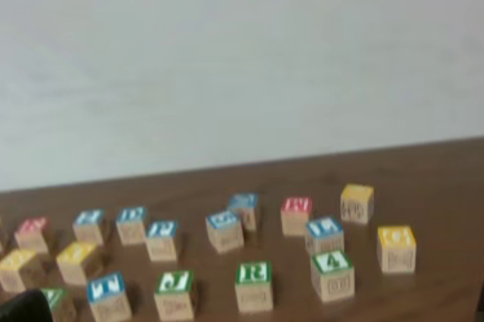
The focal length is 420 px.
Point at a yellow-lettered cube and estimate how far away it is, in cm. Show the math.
Pixel: (395, 237)
Edge pixels: (397, 226), (397, 272)
Size in pixels = 272 − 226 = 46 px
Real size ≈ 4.1 cm
Depth = focal length × real size / size in pixels = 420 × 4.1 / 46 = 37.4 cm
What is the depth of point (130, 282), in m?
0.415
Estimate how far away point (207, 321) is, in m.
0.356
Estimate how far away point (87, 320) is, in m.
0.374
